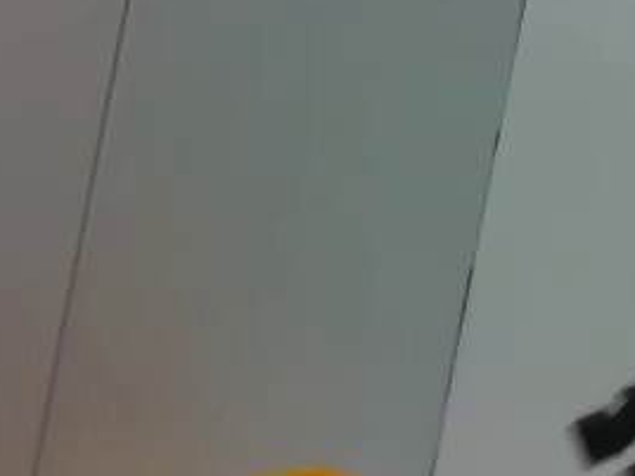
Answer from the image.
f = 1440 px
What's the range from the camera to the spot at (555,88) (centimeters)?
approximately 94.8 cm
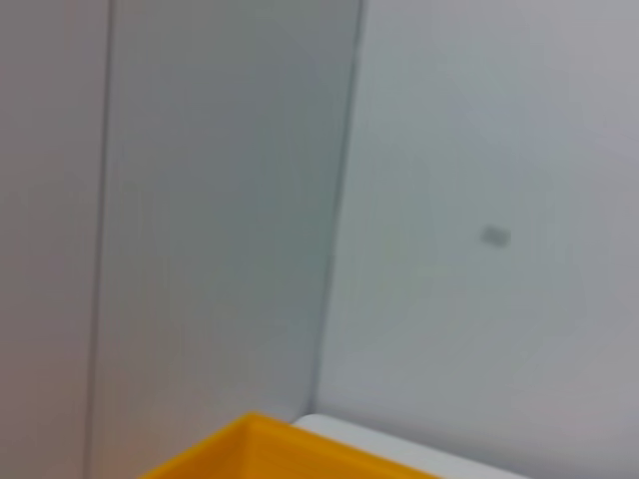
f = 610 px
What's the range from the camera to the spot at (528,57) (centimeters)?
approximately 66.7 cm
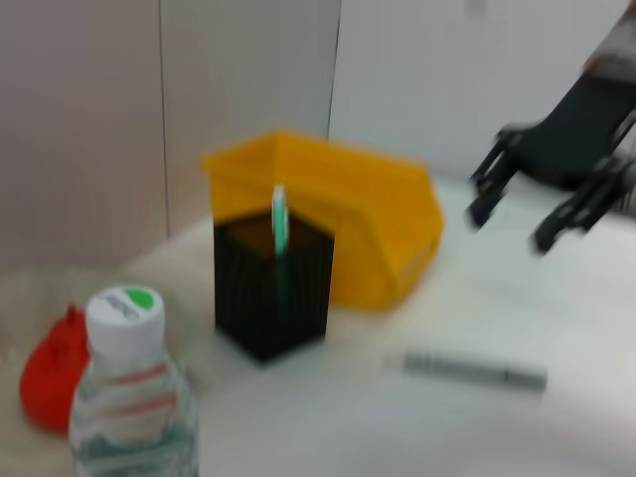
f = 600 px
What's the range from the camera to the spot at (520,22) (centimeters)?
approximately 82.1 cm
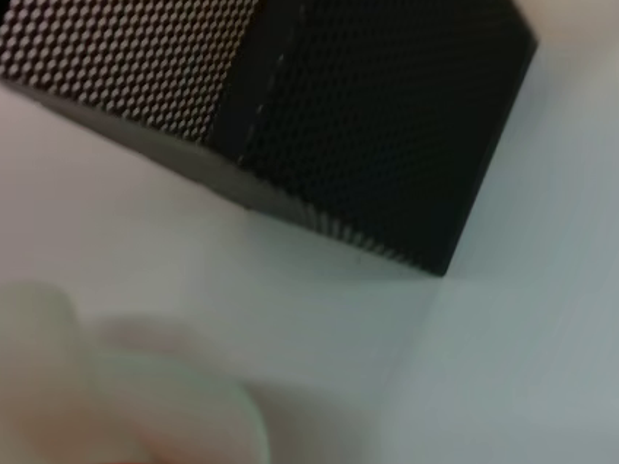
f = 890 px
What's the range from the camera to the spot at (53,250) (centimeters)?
approximately 31.0 cm
